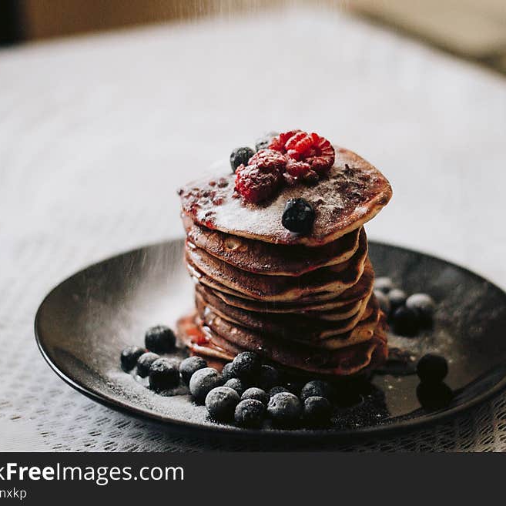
### What is the longest dimension of the top pancake at pixel 265,217 (inches)? A rough figure will do. Write numbers in words.
four inches

### Am I right that the stack of pancakes at pixel 286,274 is wider than 1.9 inches? Answer yes or no.
yes

